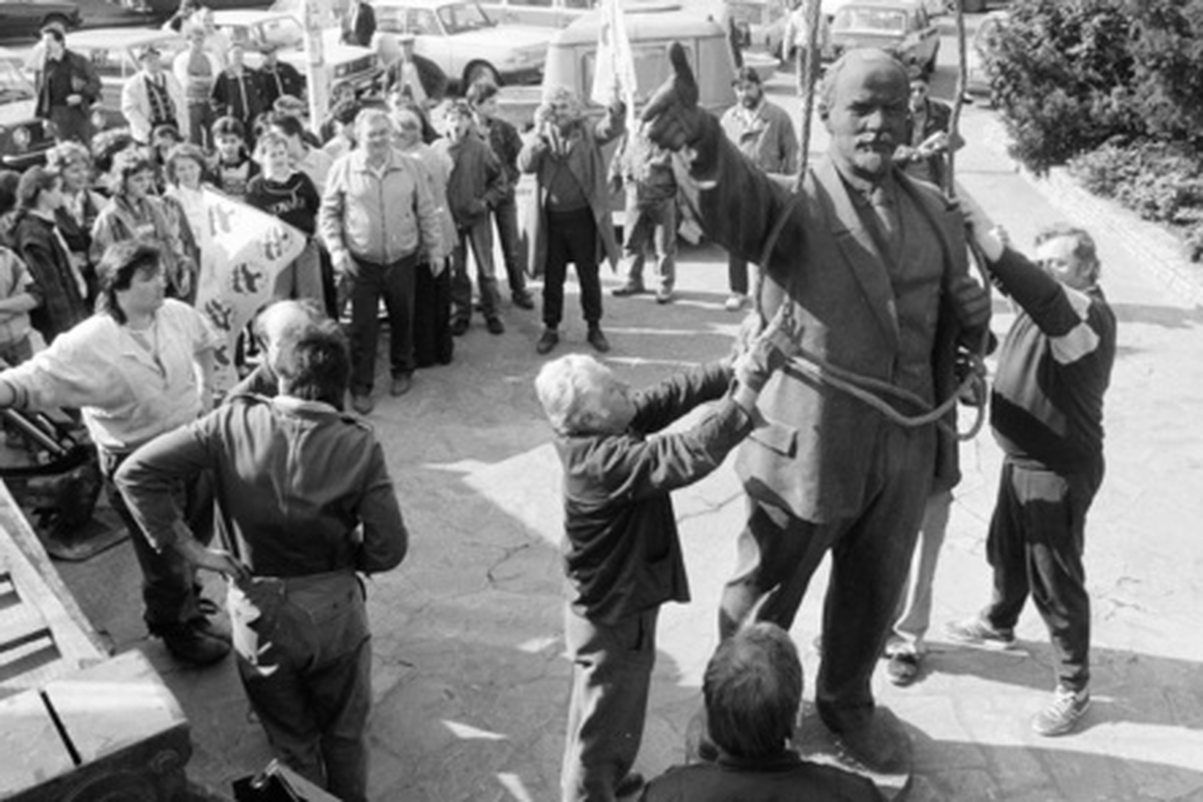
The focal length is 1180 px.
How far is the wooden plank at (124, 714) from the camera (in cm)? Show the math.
Edges: (49, 708), (182, 708)
Actual span ≈ 29.9 cm
Span in the image = 182 − 49 = 133 px
Depth = focal length × actual span ÷ span in the image = 1180 × 29.9 ÷ 133 = 265.3 cm
